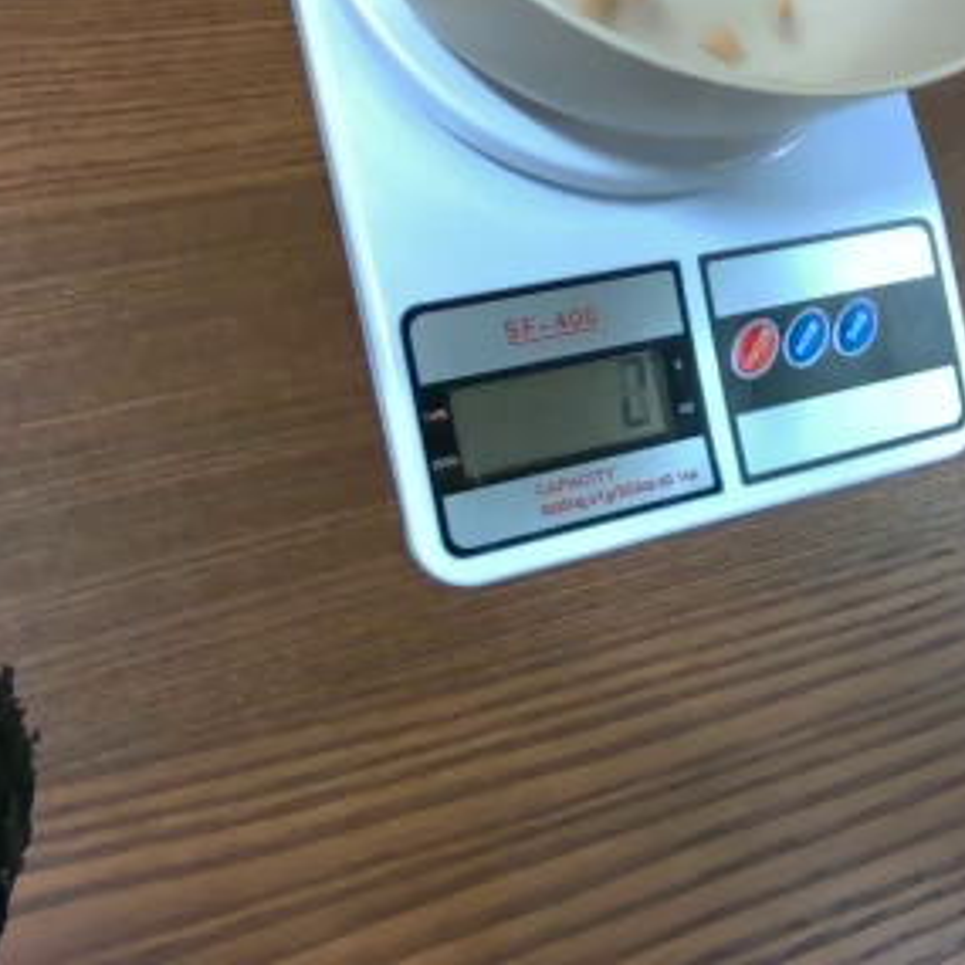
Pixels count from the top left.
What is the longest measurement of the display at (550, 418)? 49 millimeters.
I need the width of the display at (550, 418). 20 millimeters.
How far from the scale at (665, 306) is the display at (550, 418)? 38 millimeters.
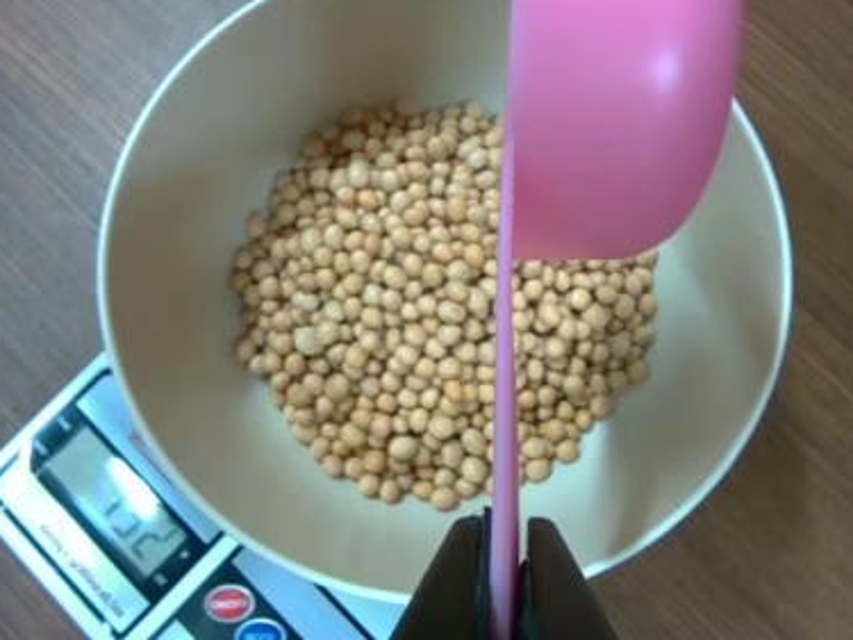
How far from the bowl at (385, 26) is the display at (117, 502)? 172 millimeters.
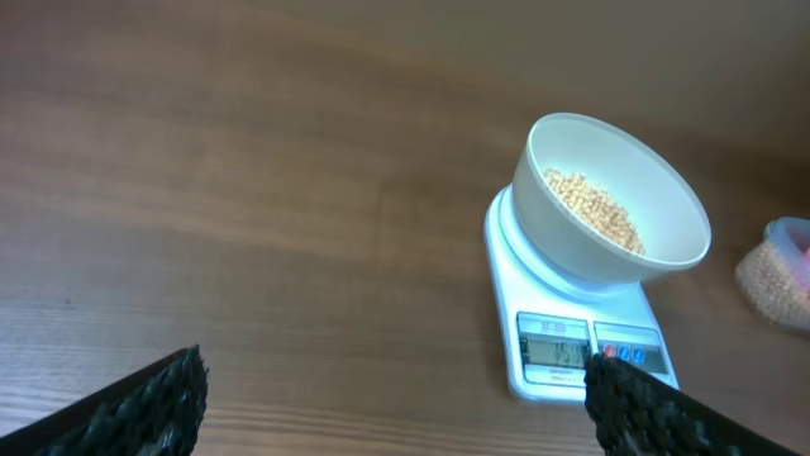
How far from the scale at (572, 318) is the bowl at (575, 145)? 172 millimeters.
